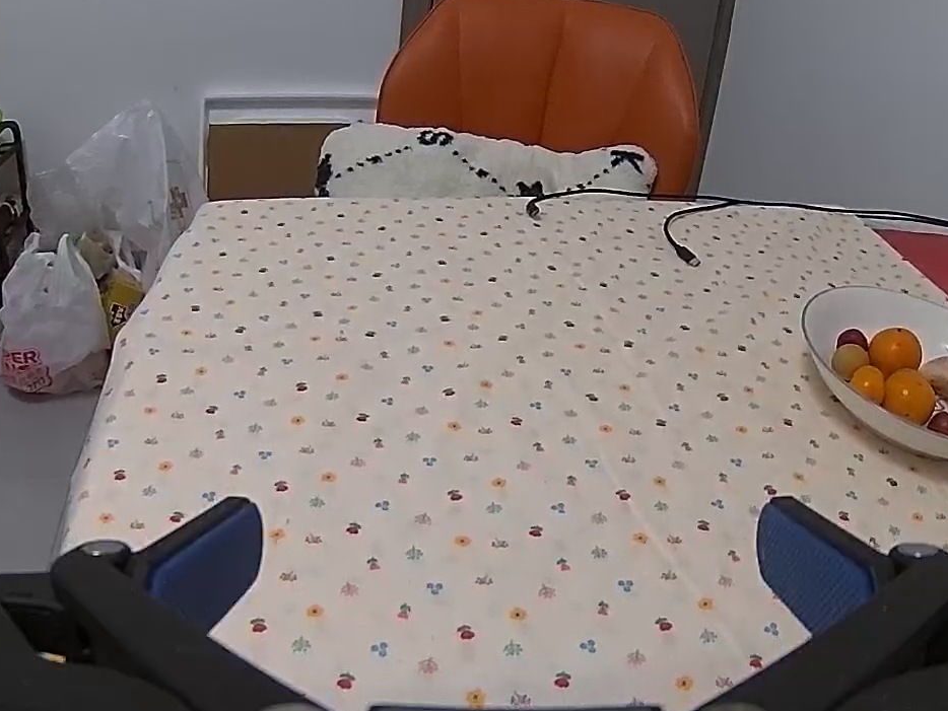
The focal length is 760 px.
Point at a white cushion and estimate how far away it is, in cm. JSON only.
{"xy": [482, 164], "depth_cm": 103.9}
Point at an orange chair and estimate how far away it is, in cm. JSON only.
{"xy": [539, 93], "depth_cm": 112.6}
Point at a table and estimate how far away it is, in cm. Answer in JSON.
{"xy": [421, 376], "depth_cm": 46.3}
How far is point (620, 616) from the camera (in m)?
0.321
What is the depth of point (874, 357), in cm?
50.1
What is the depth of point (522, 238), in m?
0.657
